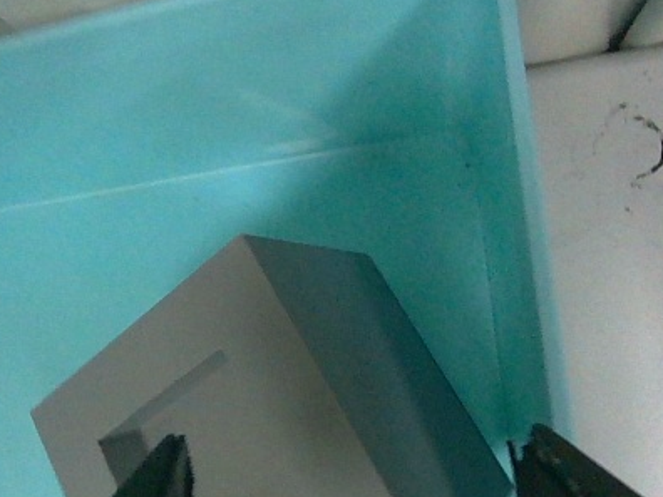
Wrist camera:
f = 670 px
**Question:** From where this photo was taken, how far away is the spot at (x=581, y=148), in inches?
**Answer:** 10.0

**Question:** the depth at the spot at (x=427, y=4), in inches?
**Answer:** 7.4

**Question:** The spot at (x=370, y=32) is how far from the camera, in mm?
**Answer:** 197

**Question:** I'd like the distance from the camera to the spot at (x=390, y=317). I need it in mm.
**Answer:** 232

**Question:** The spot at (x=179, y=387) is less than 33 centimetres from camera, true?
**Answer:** Yes.

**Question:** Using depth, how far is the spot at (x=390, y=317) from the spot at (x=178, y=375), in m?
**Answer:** 0.082

